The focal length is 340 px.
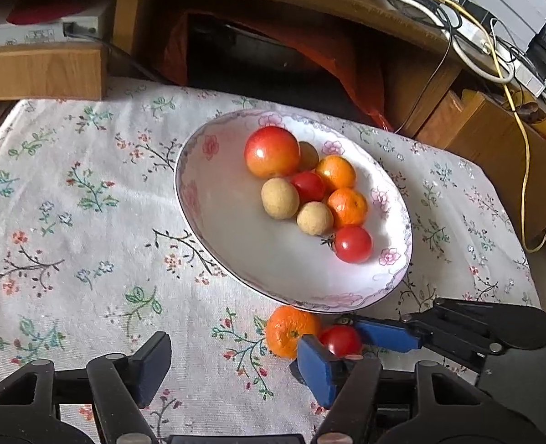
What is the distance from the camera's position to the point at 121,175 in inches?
9.30

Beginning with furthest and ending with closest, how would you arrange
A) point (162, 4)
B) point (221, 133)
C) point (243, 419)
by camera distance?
1. point (162, 4)
2. point (221, 133)
3. point (243, 419)

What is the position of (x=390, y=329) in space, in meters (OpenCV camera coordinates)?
(0.072, 0.062, 0.188)

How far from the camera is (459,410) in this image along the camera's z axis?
0.062 metres

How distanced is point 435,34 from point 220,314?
0.372 meters

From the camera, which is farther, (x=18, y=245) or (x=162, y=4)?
(x=162, y=4)

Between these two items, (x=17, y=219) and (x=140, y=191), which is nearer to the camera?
(x=17, y=219)

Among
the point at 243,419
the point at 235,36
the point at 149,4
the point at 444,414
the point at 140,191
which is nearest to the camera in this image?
the point at 444,414

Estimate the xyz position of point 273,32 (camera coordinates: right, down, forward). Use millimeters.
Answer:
(6, -221, 354)

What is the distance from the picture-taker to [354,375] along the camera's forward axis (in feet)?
0.289

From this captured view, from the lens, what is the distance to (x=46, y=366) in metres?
0.076

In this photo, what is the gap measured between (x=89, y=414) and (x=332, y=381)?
0.133m

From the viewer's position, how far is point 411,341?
17.9cm

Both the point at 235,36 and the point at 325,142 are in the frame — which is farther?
the point at 235,36

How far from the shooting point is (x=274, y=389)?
0.186 meters

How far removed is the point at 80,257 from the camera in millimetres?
188

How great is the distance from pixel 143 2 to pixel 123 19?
0.087 ft

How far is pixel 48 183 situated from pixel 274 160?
0.168 meters

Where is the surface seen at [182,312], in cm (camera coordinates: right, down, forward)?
(-5.4, 5.4, 19.3)

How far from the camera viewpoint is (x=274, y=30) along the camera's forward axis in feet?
1.168

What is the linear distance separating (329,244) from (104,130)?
0.679ft

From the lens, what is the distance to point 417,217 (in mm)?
318

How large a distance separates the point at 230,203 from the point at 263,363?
0.368 feet
